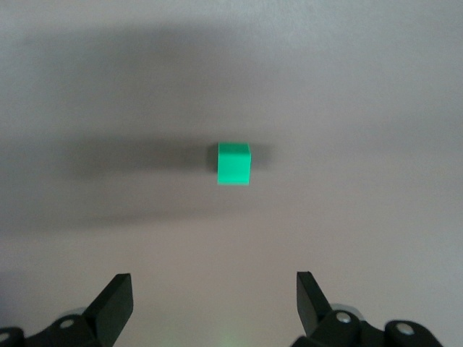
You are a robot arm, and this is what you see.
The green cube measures 0.035 metres across.
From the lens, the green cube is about 0.306 metres away.
